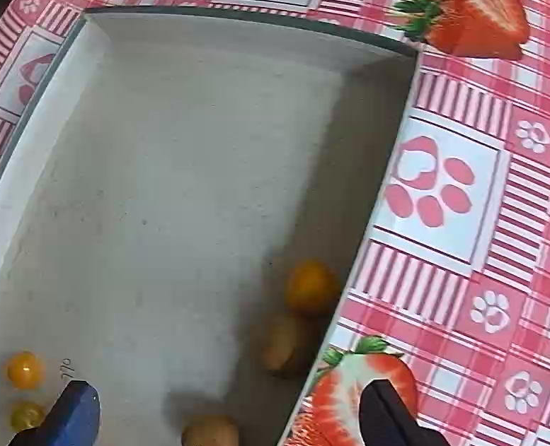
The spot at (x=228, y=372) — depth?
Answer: Roughly 0.190m.
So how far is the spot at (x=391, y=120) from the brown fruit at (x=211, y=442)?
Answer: Roughly 0.173m.
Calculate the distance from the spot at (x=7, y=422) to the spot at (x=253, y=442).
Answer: Roughly 0.157m.
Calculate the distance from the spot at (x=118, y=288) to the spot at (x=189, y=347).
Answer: Roughly 0.051m.
